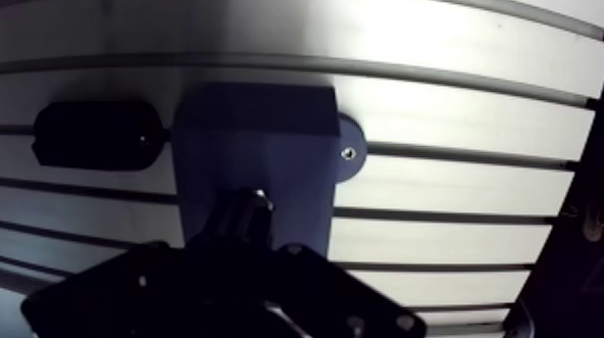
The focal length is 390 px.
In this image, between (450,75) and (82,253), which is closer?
(450,75)

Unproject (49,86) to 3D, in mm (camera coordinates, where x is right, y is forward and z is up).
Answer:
(-176, 226, 58)

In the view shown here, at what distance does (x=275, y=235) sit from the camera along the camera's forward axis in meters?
0.186

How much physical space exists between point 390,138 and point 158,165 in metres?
0.153

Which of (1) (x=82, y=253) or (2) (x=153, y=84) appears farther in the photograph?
(1) (x=82, y=253)

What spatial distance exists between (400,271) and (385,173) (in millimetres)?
92

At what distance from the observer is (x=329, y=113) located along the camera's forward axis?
0.183 metres

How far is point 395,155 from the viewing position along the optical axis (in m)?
0.244

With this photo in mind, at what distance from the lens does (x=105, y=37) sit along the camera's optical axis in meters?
0.209

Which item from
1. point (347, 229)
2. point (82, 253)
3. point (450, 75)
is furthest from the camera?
point (82, 253)

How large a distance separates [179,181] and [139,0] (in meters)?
0.113

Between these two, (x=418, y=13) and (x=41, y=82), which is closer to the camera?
(x=418, y=13)

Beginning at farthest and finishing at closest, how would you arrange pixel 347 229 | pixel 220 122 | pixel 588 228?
pixel 588 228 → pixel 347 229 → pixel 220 122

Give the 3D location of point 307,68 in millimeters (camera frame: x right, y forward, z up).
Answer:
(3, 222, 58)

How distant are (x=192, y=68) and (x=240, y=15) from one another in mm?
43

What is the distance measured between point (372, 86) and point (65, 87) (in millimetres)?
202

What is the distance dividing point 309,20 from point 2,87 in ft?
0.758

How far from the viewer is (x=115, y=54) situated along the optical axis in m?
0.223

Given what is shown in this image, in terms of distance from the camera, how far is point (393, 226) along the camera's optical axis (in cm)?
27.0

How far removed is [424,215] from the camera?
27.0 centimetres

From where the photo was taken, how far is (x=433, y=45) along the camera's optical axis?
0.207 meters

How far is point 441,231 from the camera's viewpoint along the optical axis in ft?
0.891

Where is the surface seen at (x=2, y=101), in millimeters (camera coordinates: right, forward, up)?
(-229, 231, 52)
